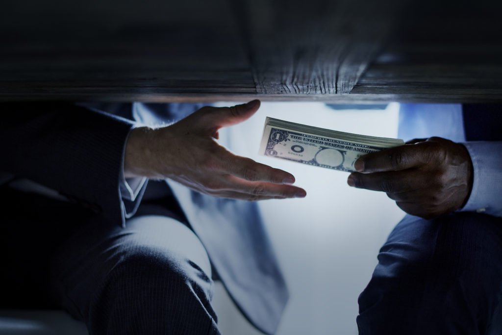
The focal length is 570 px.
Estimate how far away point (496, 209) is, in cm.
61.1
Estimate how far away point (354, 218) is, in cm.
83.8
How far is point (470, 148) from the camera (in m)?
0.603
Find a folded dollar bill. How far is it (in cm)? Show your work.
Location: (318, 144)
Edge pixels: (262, 140), (403, 143)
Span in the image = √((403 - 262)² + (143 - 140)²) = 141 px
Actual span ≈ 15.0 cm
Depth = focal length · actual span / span in the image = 570 · 15.0 / 141 = 60.6 cm
